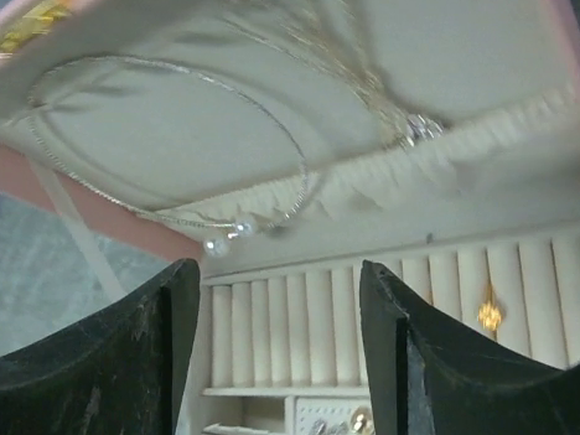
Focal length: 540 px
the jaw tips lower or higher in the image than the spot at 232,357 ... higher
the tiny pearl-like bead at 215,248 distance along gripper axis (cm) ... 10.3
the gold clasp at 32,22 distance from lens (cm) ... 13.7
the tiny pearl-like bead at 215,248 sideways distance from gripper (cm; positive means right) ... -4.4
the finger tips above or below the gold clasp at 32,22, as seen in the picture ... below
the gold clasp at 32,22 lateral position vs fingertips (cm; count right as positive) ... -6.3
